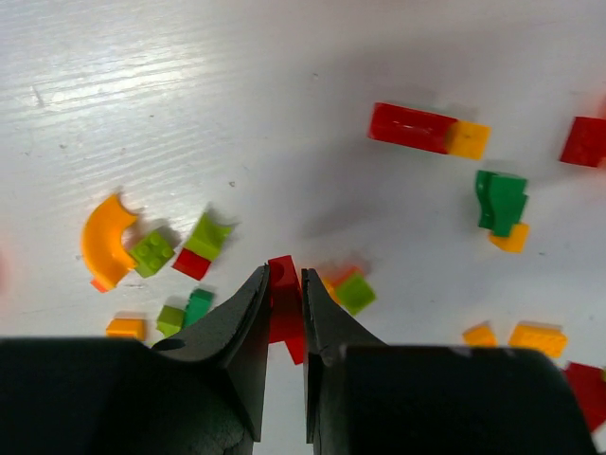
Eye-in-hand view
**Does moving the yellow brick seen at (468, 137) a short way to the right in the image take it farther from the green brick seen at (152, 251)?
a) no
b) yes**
b

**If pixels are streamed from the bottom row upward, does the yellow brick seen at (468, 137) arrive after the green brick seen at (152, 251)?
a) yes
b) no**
a

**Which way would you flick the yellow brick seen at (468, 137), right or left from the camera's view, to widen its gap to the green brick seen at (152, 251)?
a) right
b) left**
a

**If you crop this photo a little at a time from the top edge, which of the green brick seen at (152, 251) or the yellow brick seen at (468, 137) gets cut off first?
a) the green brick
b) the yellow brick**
b

